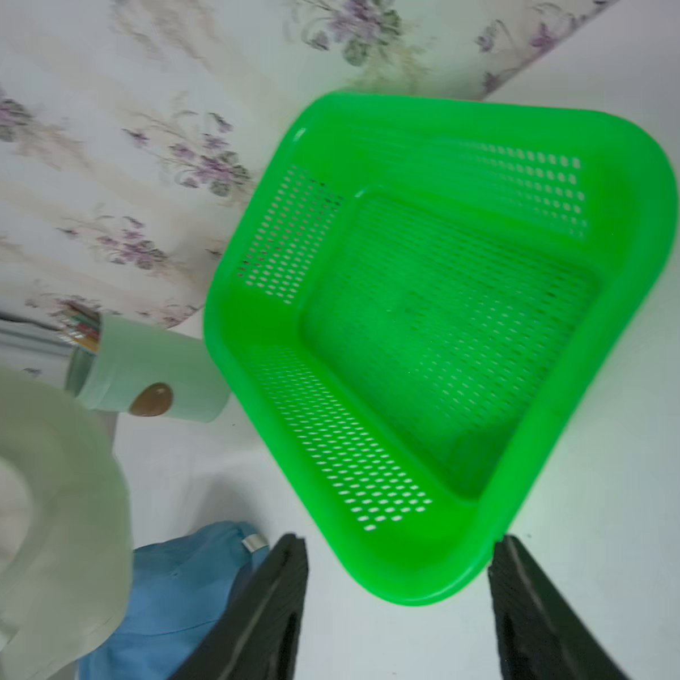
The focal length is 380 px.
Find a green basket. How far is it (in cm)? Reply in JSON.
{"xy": [445, 258], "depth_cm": 35.1}
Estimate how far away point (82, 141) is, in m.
0.420
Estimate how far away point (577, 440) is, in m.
0.252
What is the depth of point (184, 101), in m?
0.394
